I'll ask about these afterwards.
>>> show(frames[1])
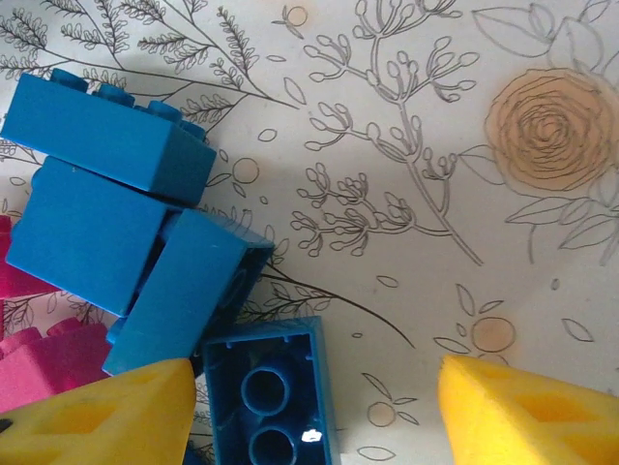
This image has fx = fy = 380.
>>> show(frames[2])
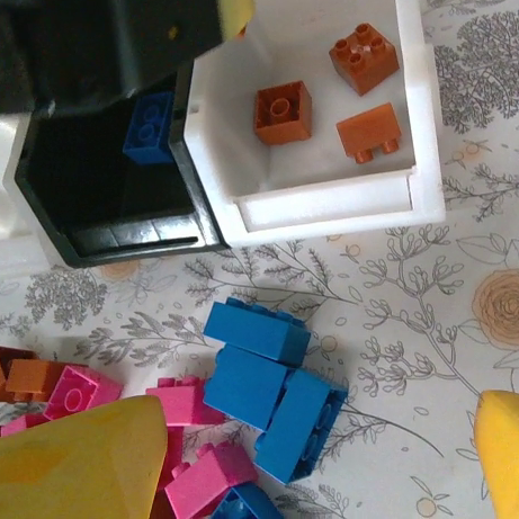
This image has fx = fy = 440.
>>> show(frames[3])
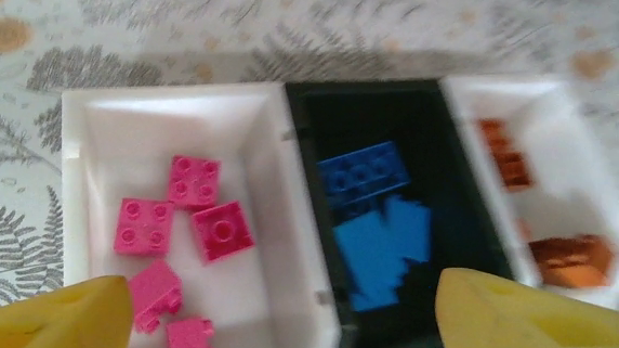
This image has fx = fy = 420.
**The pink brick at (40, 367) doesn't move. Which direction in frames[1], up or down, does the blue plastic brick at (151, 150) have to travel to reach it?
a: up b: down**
b: down

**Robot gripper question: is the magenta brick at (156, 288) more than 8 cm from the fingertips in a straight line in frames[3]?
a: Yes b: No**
a: Yes

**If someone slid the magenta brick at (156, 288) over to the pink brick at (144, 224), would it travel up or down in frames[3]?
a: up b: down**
a: up

